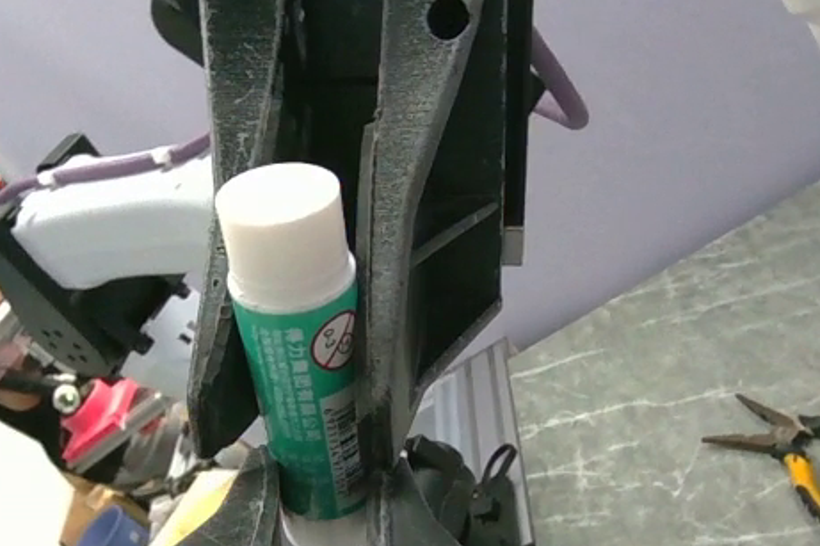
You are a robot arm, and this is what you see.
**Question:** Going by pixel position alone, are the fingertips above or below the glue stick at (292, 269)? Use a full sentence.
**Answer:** In the image, the fingertips are below the glue stick at (292, 269).

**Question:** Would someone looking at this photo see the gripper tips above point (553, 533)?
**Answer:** Yes.

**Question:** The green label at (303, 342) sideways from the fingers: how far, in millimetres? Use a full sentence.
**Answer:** To be in line with the green label at (303, 342), the fingertips should slide 4 millimetres left.

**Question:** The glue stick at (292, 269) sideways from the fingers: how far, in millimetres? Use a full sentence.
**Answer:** To be in line with the glue stick, the fingertips should slide 5 millimetres left.

